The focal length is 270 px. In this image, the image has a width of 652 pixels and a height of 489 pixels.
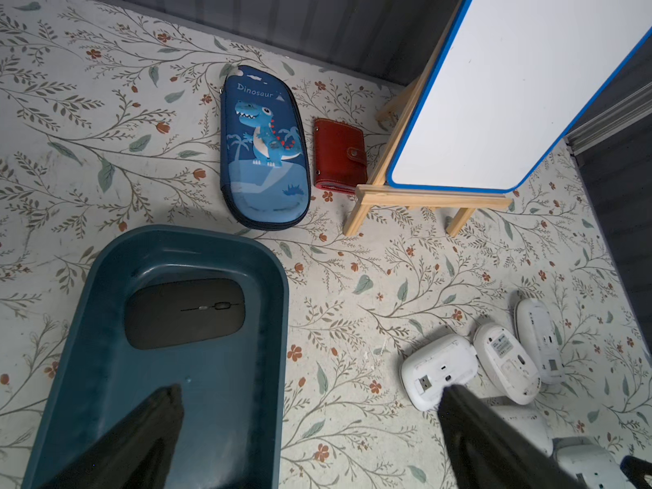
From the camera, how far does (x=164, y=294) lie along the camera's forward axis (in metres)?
0.256

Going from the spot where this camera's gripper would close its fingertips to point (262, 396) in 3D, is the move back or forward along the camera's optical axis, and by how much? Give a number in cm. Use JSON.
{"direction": "forward", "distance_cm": 17.6}

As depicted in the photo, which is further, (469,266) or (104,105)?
(469,266)

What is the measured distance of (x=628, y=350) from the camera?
51.2cm

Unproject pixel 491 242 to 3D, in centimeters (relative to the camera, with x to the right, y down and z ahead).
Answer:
(27.4, -0.3, 48.0)

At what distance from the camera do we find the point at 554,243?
53.8cm

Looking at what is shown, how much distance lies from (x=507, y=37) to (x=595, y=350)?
0.498 meters

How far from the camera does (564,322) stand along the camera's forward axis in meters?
0.480

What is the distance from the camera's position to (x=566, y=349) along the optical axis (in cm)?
46.2

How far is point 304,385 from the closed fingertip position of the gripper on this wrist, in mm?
225

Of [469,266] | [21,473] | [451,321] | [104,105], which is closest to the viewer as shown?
[21,473]

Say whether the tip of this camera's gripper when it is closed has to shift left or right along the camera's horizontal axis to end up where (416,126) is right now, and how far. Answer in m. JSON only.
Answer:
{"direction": "right", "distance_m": 0.095}

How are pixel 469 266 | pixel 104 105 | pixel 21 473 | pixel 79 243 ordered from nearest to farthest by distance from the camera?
pixel 21 473
pixel 79 243
pixel 104 105
pixel 469 266

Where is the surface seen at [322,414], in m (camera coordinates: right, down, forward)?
(-0.006, 0.172, 0.296)

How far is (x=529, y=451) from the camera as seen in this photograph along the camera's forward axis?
0.067m

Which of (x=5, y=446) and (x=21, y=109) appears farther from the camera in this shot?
(x=21, y=109)

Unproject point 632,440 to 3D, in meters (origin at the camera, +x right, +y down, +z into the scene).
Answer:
(0.459, 0.276, 0.447)

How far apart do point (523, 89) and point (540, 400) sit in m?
0.388

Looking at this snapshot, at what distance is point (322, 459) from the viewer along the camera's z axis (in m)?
0.283

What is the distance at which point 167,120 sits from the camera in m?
0.338

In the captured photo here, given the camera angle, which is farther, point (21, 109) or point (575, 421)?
point (575, 421)

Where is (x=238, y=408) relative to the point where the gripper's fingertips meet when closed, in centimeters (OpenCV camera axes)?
(-8.1, 10.3, 17.3)

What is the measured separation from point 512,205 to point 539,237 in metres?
0.072

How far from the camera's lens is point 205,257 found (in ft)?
0.931

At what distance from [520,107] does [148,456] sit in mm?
386

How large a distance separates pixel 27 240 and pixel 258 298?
231 millimetres

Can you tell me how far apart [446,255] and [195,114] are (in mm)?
409
